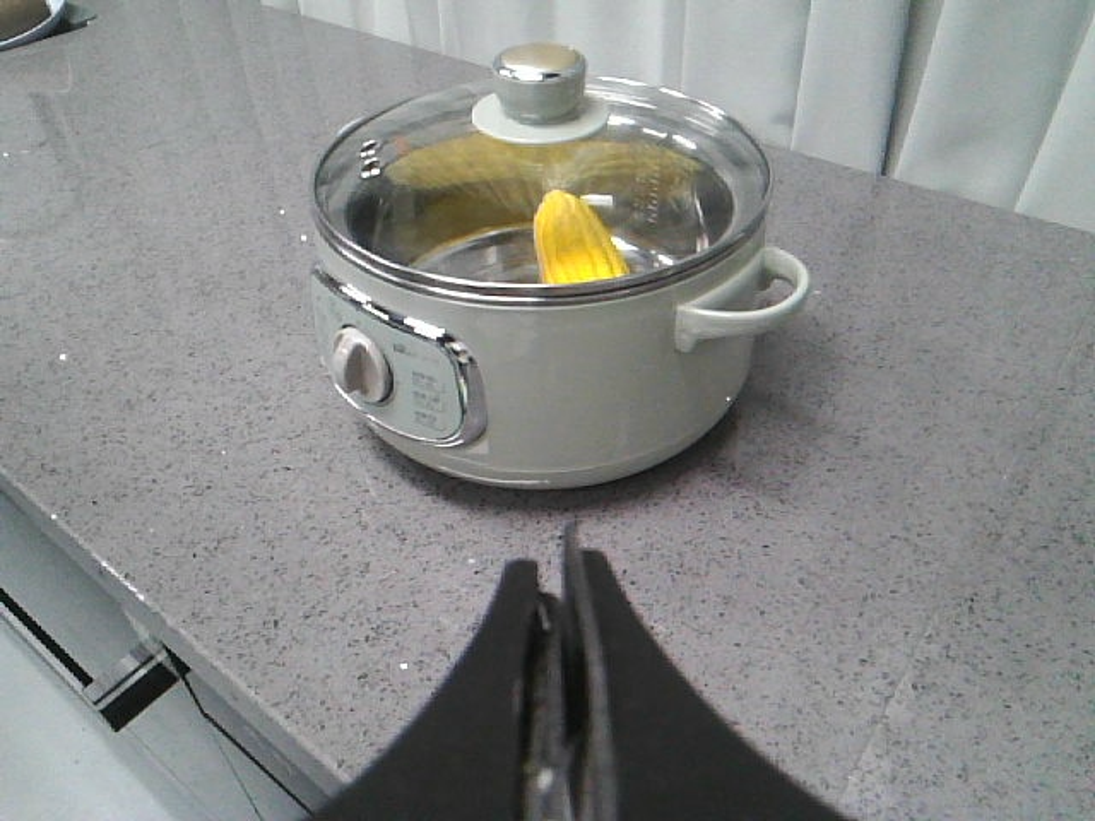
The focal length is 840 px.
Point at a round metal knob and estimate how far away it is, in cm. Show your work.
Location: (538, 76)
Edge pixels: (495, 83), (584, 83)
Apparent size = 584 - 495 = 89 px
True size ~ 4.3 cm
Distance from the camera = focal length * true size / apparent size = 840 * 4.3 / 89 = 40.6 cm
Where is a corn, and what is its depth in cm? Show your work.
Location: (575, 252)
Edge pixels: (534, 240), (607, 230)
Apparent size = sqrt((607 - 534)**2 + (240 - 230)**2) = 74 px
True size ~ 4.4 cm
Distance from the camera = focal length * true size / apparent size = 840 * 4.4 / 74 = 49.9 cm
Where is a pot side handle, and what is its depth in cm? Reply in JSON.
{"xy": [702, 324], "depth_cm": 37.3}
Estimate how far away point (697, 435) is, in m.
0.443
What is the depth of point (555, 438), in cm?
40.1
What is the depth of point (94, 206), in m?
0.709
